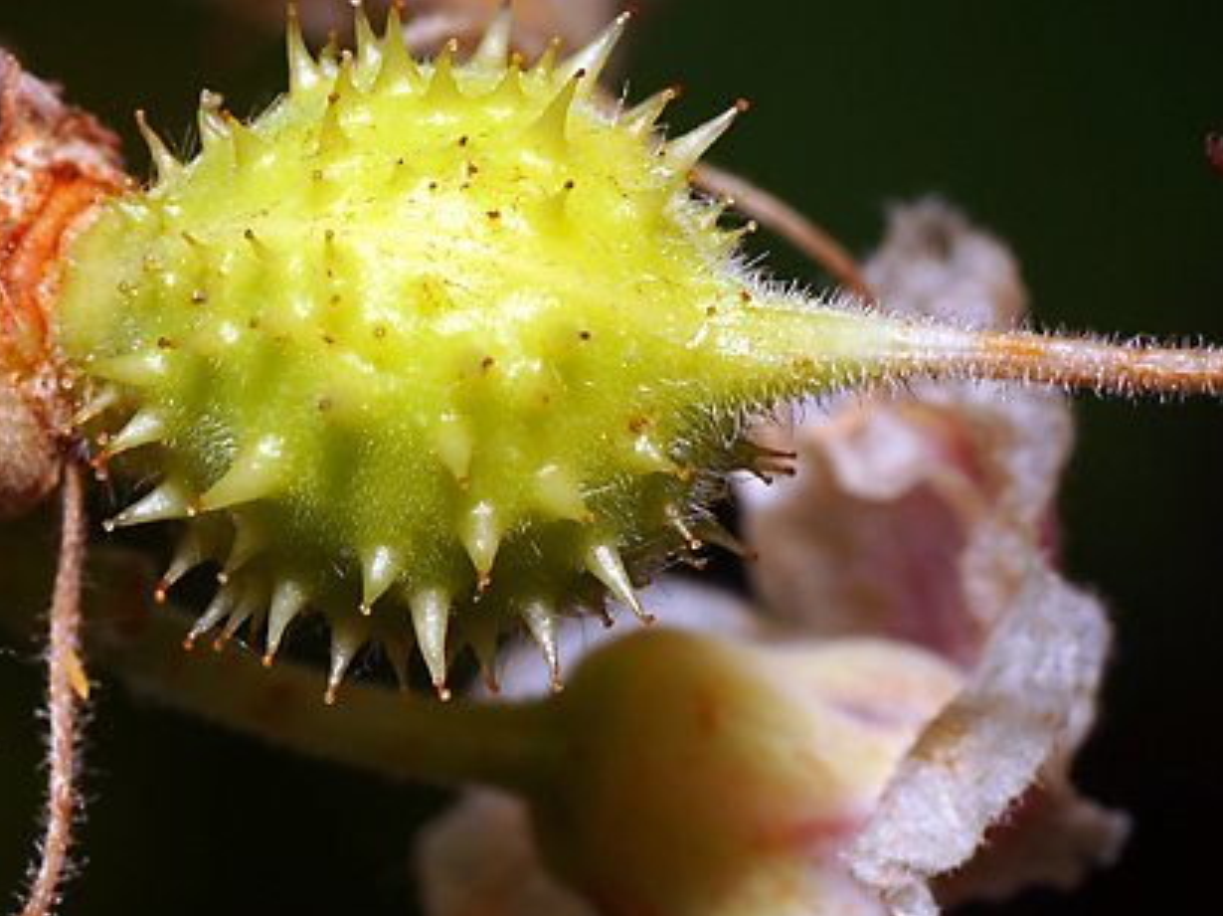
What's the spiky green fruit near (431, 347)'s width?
about 1.0 cm
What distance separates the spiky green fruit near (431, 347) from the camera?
about 6.6 cm
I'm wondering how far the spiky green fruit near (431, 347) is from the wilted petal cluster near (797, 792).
about 1.6 cm
